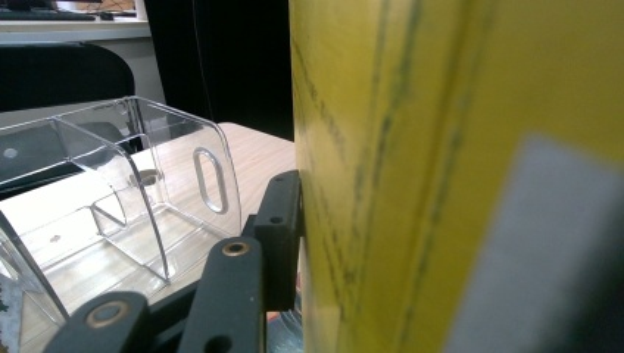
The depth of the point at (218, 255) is 3 inches.
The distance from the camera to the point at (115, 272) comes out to 13 inches.
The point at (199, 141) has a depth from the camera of 12 inches.
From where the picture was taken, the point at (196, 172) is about 14 inches away.
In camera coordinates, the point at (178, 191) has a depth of 15 inches.
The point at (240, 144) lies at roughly 24 inches from the camera.
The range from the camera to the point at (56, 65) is 31 inches.
